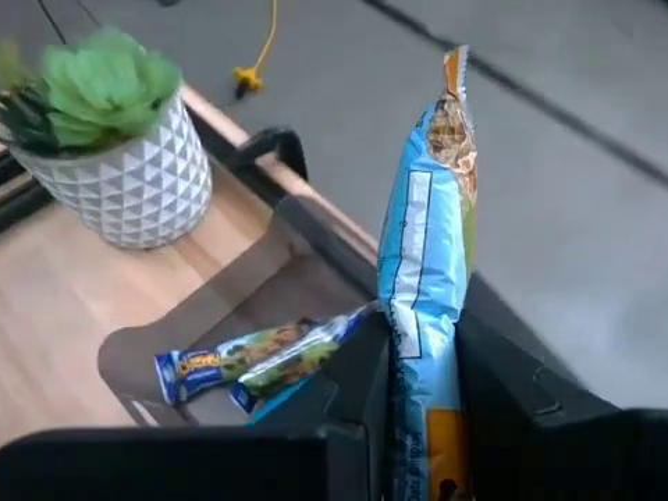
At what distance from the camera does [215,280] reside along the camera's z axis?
426 mm

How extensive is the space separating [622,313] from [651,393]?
23.6 cm

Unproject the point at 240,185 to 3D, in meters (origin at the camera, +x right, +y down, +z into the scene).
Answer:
(-0.097, -0.068, 0.483)

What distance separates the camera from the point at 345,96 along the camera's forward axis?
1769mm

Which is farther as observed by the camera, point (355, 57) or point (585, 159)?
point (355, 57)

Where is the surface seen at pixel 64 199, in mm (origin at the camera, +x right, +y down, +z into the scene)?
(-221, -42, 389)

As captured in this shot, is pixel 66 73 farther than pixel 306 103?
No

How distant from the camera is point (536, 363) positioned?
2.84 inches

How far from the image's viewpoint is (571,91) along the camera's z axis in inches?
68.10

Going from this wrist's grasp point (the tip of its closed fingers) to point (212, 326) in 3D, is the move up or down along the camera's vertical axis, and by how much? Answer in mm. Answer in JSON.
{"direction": "down", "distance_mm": 47}

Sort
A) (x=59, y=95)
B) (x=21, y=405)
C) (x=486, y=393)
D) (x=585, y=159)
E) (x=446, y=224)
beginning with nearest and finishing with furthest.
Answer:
1. (x=486, y=393)
2. (x=446, y=224)
3. (x=59, y=95)
4. (x=21, y=405)
5. (x=585, y=159)

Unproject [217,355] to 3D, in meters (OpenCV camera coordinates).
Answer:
(-0.092, 0.084, 0.368)

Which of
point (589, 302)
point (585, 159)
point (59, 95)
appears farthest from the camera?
point (585, 159)

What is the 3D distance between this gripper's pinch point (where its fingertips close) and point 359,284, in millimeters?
288

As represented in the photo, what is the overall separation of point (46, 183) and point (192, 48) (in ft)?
5.900

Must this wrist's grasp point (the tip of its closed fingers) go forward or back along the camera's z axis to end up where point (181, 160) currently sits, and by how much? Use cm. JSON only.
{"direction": "forward", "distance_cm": 29.2}

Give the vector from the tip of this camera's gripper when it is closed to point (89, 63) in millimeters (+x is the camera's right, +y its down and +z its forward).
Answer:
(-198, -156, 235)

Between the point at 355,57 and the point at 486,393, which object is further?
the point at 355,57

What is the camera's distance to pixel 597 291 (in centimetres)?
132.4

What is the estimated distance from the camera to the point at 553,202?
4.884ft

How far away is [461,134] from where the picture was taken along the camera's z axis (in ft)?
0.341

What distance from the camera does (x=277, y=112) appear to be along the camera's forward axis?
1.747 meters

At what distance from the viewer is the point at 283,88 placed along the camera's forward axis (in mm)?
1807

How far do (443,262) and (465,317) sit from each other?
15 millimetres

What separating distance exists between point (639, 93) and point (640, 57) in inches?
9.08

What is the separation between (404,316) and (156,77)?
0.344 meters

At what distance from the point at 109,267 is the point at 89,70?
185 mm
